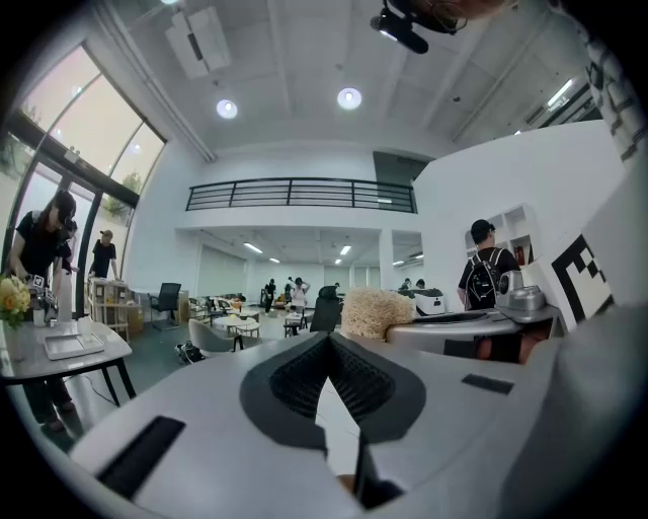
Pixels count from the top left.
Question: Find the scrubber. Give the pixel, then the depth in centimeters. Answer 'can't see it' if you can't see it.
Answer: column 378, row 310, 13 centimetres

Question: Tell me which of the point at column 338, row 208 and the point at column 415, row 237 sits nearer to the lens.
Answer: The point at column 338, row 208.

